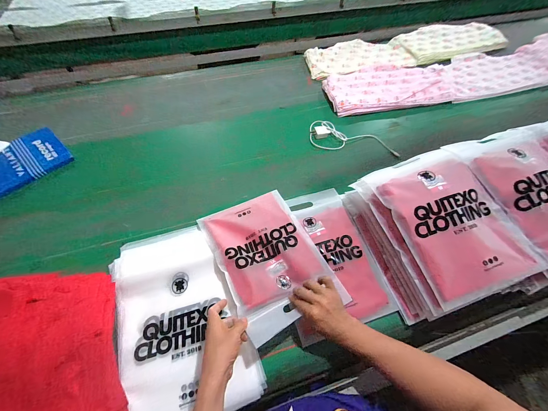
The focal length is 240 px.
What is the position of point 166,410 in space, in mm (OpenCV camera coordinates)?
(-203, 386, 449)

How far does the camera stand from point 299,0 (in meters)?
1.711

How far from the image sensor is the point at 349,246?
2.005 ft

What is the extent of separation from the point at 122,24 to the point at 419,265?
204.6 centimetres

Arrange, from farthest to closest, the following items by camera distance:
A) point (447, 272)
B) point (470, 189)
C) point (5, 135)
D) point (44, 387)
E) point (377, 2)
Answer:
point (377, 2)
point (5, 135)
point (470, 189)
point (447, 272)
point (44, 387)

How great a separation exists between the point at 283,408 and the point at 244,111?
104.2 centimetres

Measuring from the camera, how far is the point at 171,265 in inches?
23.14

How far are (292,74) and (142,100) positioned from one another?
731mm

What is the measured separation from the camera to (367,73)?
1027 mm

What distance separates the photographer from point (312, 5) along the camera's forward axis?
1.758 metres

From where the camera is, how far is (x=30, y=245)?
70.2cm

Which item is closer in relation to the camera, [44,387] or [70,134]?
[44,387]

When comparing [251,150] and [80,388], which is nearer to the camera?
[80,388]

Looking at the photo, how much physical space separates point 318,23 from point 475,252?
6.596ft

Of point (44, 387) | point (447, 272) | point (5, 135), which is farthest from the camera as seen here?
point (5, 135)

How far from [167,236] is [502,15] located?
2.671 m

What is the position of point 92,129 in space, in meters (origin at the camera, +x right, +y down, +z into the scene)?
(-0.818, -0.344, 1.074)

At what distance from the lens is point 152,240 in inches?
24.92

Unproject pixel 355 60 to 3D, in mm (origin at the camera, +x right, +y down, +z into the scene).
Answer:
(386, -687, 1131)

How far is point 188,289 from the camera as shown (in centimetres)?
56.3

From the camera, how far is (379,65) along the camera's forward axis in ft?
3.545

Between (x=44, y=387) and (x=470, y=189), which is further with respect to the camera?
(x=470, y=189)

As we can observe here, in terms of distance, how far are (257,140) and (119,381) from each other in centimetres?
82.4
